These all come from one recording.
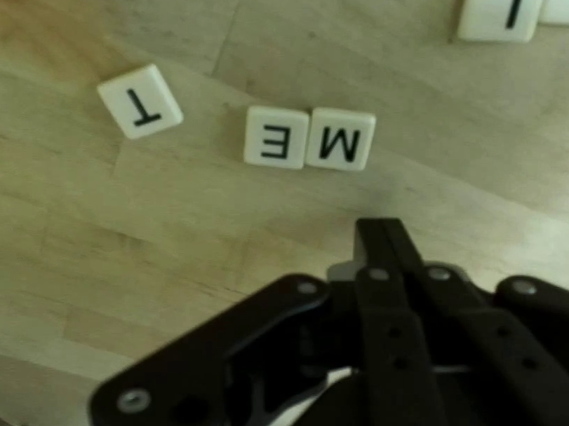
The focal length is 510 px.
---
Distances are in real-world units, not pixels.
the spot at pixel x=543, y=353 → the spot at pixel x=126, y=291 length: 16 centimetres
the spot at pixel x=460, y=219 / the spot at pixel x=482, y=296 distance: 5 centimetres
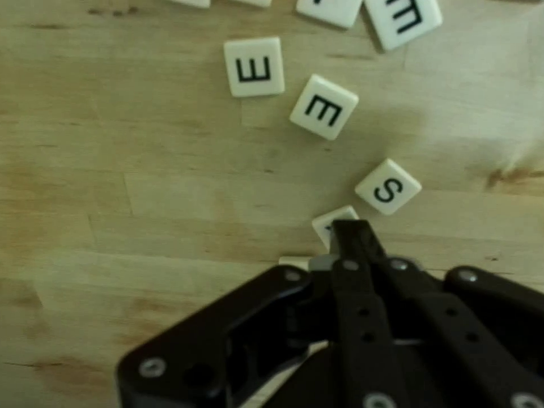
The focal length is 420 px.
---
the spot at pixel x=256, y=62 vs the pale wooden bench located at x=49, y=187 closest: The spot at pixel x=256, y=62
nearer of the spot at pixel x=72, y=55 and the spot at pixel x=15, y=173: The spot at pixel x=72, y=55
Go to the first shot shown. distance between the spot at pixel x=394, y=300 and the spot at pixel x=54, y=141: 12 centimetres
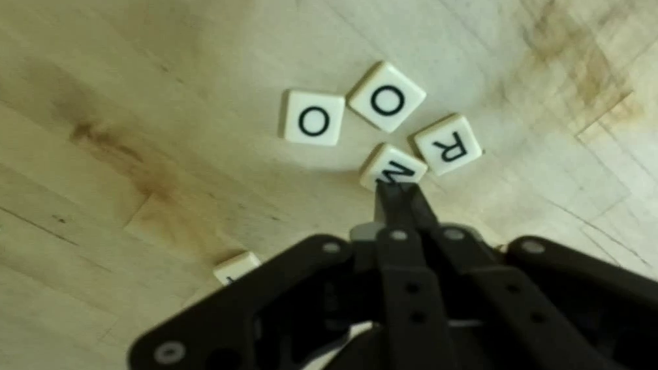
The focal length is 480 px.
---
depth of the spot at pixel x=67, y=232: 19 centimetres
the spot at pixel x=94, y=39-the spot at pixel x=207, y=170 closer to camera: The spot at pixel x=94, y=39
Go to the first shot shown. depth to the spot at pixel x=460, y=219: 18 centimetres
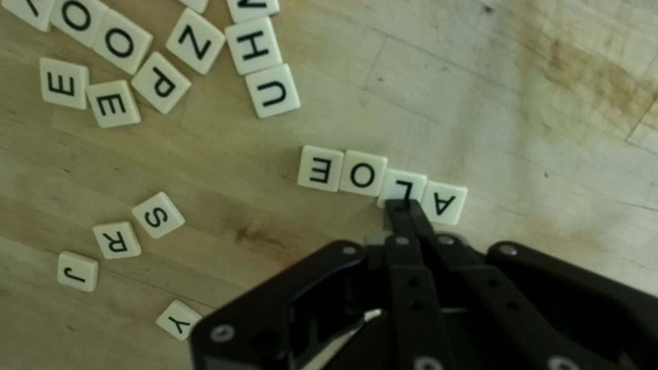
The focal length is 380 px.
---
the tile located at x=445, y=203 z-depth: 17 centimetres
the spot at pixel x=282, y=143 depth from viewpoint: 17 centimetres
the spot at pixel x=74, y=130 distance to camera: 17 centimetres
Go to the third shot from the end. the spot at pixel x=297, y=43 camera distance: 14 centimetres
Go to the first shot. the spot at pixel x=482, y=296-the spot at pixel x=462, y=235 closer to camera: The spot at pixel x=482, y=296
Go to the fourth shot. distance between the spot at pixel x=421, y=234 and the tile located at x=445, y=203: 4 centimetres
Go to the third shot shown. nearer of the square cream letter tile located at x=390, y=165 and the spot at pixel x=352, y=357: The spot at pixel x=352, y=357
